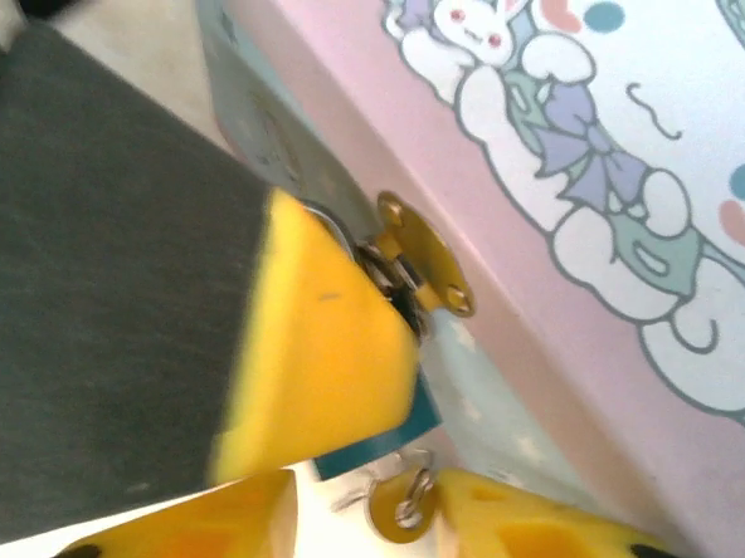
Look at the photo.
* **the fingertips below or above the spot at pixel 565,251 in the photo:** below
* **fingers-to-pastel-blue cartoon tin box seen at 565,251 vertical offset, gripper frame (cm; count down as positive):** -4.9
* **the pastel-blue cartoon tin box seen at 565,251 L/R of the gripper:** right
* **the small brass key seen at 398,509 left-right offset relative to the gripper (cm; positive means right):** 0.5
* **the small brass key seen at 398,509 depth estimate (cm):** 8.6
